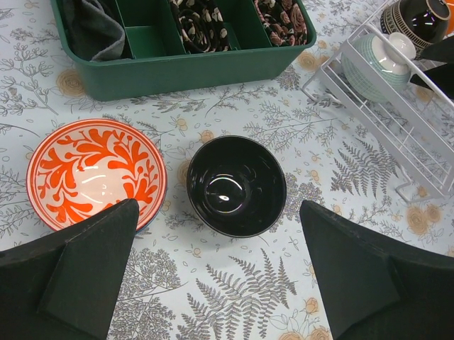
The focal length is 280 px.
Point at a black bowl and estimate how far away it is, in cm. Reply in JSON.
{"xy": [237, 188], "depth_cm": 34.2}
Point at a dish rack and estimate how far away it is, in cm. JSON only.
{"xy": [424, 159], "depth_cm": 48.3}
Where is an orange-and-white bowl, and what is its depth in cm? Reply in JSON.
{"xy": [95, 163], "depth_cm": 28.7}
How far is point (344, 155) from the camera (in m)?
0.43
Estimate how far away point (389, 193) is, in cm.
43.5
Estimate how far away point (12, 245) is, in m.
0.27
